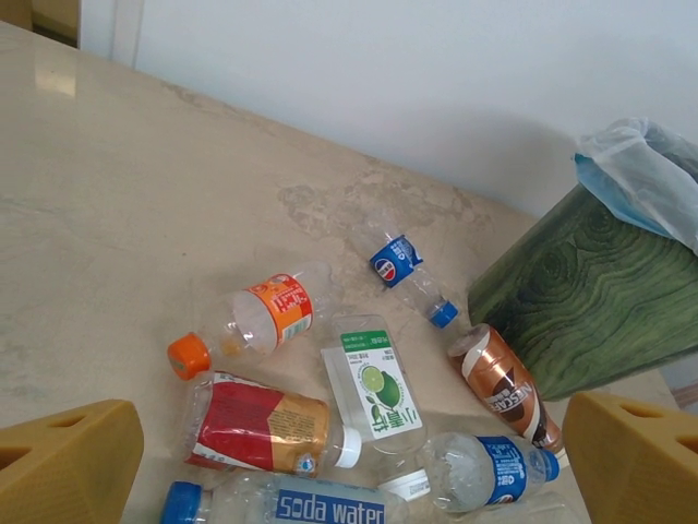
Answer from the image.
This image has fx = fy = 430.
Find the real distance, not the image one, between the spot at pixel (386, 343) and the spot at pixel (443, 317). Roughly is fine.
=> I get 0.11 metres.
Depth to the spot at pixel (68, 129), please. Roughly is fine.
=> About 0.42 metres.
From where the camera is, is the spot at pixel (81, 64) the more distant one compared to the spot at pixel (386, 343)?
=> Yes
